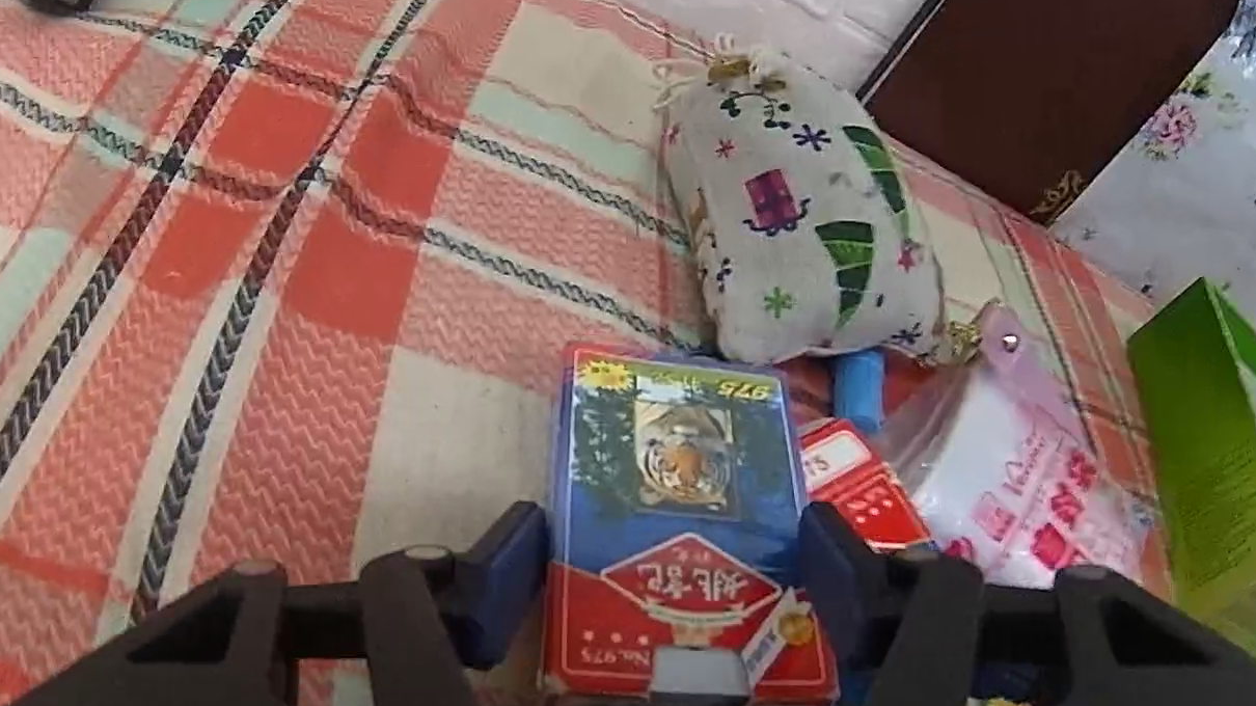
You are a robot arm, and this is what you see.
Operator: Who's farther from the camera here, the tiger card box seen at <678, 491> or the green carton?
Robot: The green carton
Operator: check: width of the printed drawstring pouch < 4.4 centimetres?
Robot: No
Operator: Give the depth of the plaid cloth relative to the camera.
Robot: 18 centimetres
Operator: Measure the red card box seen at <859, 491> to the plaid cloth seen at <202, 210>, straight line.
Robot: 19 centimetres
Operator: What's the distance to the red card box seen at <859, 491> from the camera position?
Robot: 20 centimetres
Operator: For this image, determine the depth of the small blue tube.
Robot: 25 centimetres
